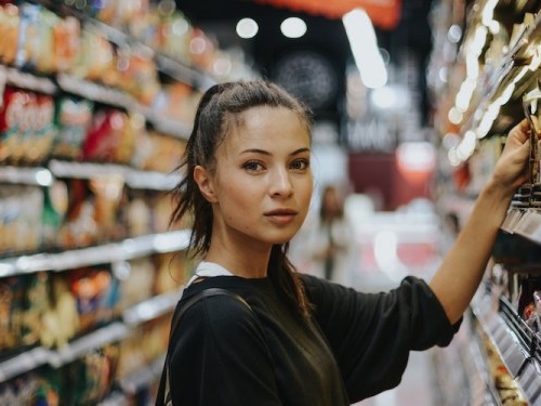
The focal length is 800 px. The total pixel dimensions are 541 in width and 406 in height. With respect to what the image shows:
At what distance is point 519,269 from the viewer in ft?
6.82

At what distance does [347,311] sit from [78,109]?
214cm

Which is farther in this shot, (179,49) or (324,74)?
(324,74)

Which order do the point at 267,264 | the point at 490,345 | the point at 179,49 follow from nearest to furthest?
the point at 267,264 < the point at 490,345 < the point at 179,49

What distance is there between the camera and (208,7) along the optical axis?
12.4 metres

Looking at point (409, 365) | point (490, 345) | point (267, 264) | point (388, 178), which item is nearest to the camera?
point (267, 264)

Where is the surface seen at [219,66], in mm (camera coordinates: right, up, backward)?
(-446, 1183, -6958)

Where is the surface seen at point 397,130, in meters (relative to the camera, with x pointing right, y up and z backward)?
(2.46, 1.40, -15.53)

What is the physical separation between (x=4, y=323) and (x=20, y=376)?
234 mm

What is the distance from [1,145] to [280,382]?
6.25 feet

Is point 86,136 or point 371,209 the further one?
point 371,209

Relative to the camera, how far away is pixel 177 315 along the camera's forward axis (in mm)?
1555

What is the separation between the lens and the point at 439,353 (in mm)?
5273

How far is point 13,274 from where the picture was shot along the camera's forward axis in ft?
10.3

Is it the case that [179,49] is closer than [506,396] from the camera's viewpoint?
No

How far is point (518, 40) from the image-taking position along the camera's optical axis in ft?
5.18

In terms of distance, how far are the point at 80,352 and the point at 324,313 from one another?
1999mm

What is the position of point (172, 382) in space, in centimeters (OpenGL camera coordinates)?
(-18, -34, -151)

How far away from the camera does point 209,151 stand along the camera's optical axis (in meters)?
1.72

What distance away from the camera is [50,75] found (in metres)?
3.44

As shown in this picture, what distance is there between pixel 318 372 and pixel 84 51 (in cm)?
266

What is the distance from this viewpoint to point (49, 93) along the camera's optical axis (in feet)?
11.3

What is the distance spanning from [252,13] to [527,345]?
1177 cm
